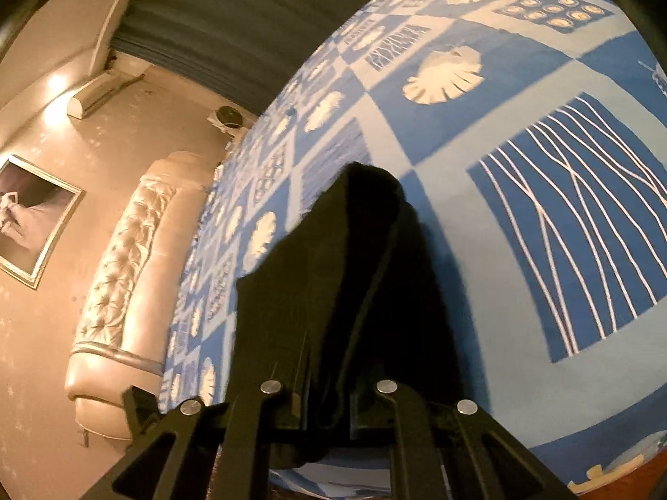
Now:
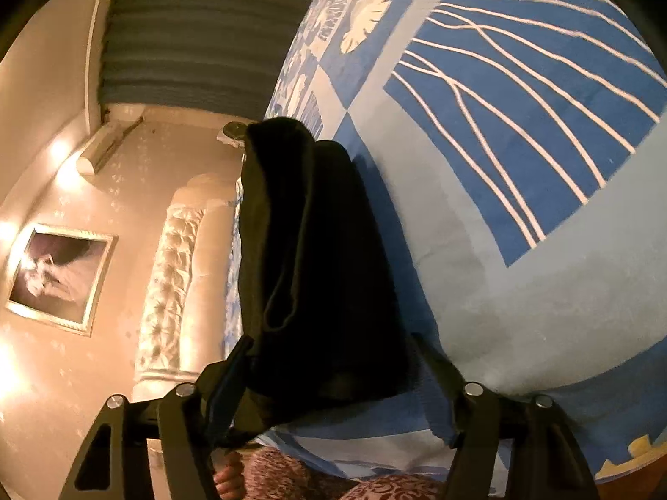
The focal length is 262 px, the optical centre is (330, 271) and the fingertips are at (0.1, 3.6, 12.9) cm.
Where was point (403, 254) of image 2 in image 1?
[468, 331]
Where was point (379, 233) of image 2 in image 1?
[444, 307]
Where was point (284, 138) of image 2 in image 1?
[381, 196]
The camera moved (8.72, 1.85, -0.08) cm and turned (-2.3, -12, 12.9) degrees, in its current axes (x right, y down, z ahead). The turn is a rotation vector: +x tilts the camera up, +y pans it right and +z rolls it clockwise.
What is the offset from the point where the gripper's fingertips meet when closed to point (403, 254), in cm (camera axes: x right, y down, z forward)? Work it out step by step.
Same point in image 1: (468, 331)
Lens distortion: too large to triangulate
Depth ~ 12.6 cm
Right of the camera = (x - centre x) * depth / focal length = (403 - 330) * 12.6 / 262 = 3.5 cm
Down from the camera = (y - centre y) * depth / focal length = (254 - 271) * 12.6 / 262 = -0.8 cm
Offset = (right, down, depth) - fingertips = (3.5, -0.8, 12.6) - (0.1, 3.6, 12.9) = (3.4, -4.4, -0.3) cm
Would closing now pinch that exact spot? no
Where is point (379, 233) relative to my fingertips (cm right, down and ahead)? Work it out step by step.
Same point in image 1: (444, 307)
Lens distortion: too large to triangulate
Depth ~ 14.7 cm
Right of the camera = (x - centre x) * depth / focal length = (379 - 330) * 14.7 / 262 = 2.7 cm
Down from the camera = (y - centre y) * depth / focal length = (233 - 271) * 14.7 / 262 = -2.1 cm
Offset = (right, down, depth) - fingertips = (2.7, -2.1, 14.7) - (0.1, 3.6, 12.9) = (2.6, -5.7, 1.8) cm
Would closing now pinch that exact spot? no
